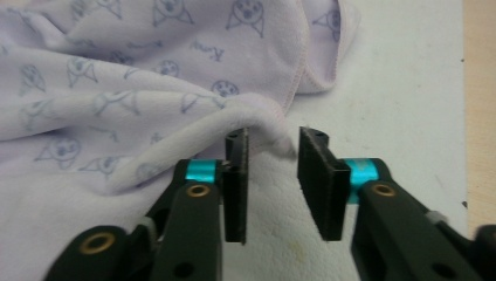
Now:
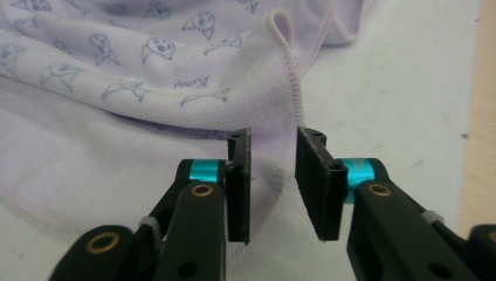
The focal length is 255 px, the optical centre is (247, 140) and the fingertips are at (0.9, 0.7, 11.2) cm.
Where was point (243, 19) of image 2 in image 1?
[208, 68]
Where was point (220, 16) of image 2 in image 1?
[184, 66]
